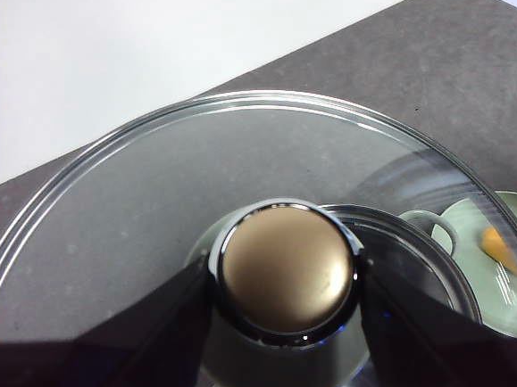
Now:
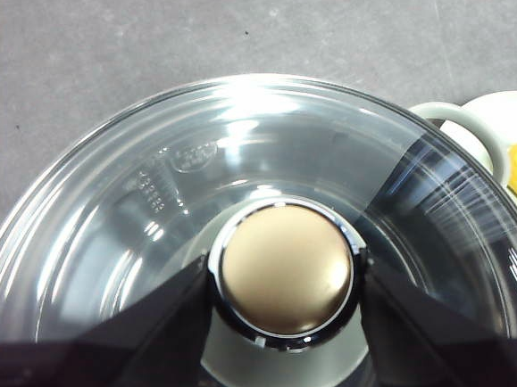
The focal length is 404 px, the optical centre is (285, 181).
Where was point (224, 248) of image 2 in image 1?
moved
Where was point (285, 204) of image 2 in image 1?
moved
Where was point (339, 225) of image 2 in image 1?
moved
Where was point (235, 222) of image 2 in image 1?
moved
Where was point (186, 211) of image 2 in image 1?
hidden
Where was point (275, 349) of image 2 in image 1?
moved
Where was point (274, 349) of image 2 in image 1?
moved
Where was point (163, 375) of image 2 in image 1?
on the gripper
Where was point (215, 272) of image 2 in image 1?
moved
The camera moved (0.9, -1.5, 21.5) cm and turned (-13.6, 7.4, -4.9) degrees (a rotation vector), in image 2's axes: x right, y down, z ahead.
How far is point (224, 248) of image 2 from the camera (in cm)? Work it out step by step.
Match in image 1: it moved, so can't triangulate
Depth ≈ 11.2 cm
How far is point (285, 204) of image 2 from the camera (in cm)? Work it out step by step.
Match in image 1: it moved, so can't triangulate
Depth ≈ 11.6 cm
